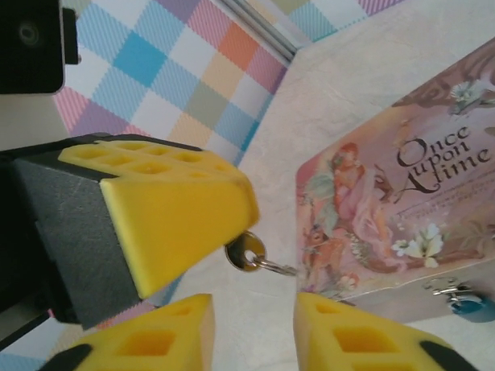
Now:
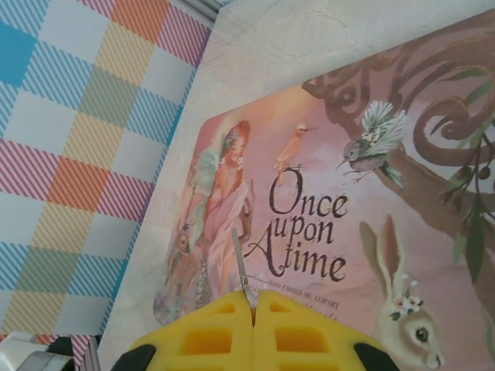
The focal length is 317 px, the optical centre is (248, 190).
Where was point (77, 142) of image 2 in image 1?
[177, 135]
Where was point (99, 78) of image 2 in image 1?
[202, 90]
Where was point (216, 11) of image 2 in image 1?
[292, 54]
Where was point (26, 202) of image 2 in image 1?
hidden
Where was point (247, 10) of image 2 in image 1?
[326, 50]
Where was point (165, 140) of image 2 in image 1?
[240, 146]
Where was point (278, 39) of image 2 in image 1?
[356, 67]
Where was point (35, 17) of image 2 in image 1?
[170, 41]
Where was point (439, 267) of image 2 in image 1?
out of view
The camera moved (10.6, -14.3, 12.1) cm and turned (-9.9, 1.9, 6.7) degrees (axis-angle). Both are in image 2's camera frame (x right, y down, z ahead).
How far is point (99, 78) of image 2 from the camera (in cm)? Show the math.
In image 1: (202, 90)
Lens distortion: small
Without the rotation = (202, 90) rotated by (9.9, -1.9, -6.7) degrees = (172, 32)
Disparity in x = 172 - 99 = 73 px
Pixels from centre = 172 - 248 = -76 px
Depth = (focal length * move right - pixels from centre * move ahead) / disparity = (317 * 10.6 - (-76) * 12.1) / 73 = (3360.2 - (-919.6)) / 73 = 4279.8 / 73 = 58.6 cm
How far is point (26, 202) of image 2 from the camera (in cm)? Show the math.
In image 1: hidden, so can't triangulate
Depth by eye ≈ 55.4 cm
